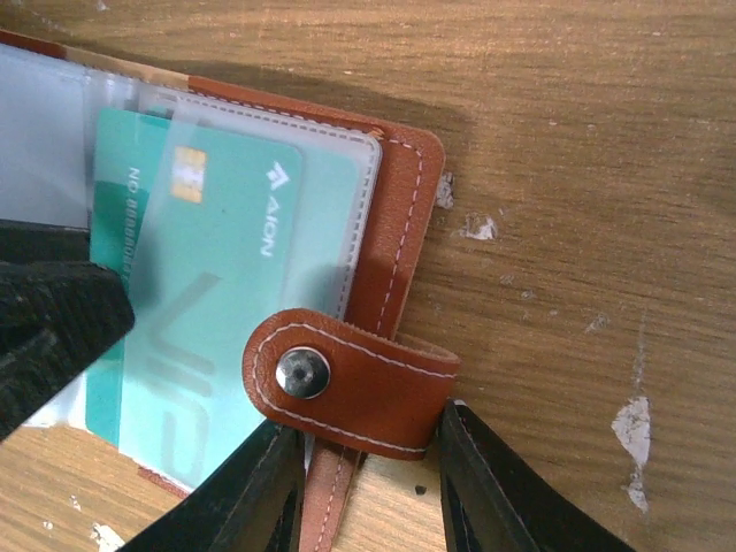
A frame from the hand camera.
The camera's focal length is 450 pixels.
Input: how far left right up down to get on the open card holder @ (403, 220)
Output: right by 0.2 in / up by 1.8 in
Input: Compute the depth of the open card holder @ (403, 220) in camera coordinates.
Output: 3.3 in
